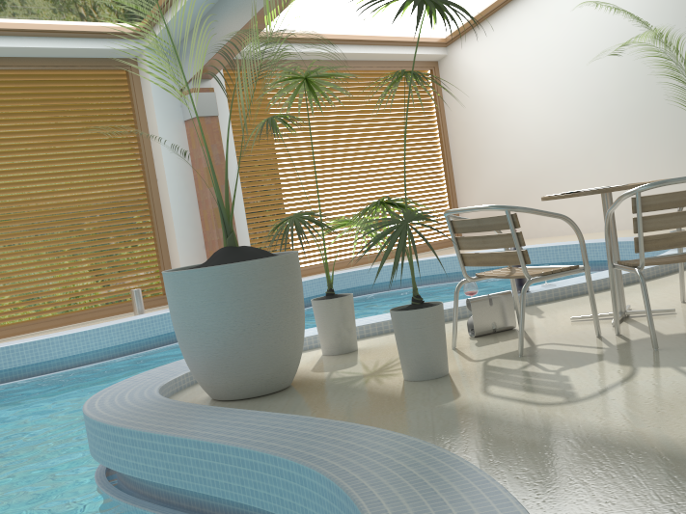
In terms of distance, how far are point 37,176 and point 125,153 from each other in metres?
1.17

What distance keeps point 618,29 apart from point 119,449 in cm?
992

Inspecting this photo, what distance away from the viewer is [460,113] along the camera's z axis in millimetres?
13674

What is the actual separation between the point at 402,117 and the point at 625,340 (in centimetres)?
994

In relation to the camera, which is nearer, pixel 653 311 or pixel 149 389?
pixel 149 389

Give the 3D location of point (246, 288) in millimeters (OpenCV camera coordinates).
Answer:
(-432, 144, 3850)

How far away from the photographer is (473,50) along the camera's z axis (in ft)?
43.7

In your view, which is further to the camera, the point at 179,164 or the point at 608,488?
the point at 179,164

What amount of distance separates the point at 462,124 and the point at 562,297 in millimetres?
8241

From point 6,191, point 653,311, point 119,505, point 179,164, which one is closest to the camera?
point 119,505

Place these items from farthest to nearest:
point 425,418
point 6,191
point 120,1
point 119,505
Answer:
1. point 6,191
2. point 120,1
3. point 119,505
4. point 425,418

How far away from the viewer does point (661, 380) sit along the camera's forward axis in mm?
3167

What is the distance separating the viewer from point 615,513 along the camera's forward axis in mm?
1987

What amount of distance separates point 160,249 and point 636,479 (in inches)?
348

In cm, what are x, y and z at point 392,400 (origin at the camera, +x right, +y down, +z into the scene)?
(20, 59, 352)

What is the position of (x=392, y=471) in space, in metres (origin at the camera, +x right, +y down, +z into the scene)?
(0.13, 0.58, 2.31)

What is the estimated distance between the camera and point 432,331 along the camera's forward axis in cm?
380

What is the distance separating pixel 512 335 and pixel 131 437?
2.19m

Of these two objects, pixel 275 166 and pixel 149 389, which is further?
pixel 275 166

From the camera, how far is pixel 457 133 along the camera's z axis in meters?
13.8

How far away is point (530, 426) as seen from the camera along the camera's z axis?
2.82 m

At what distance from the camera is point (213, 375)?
3945 millimetres

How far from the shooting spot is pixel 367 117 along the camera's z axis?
13180 mm
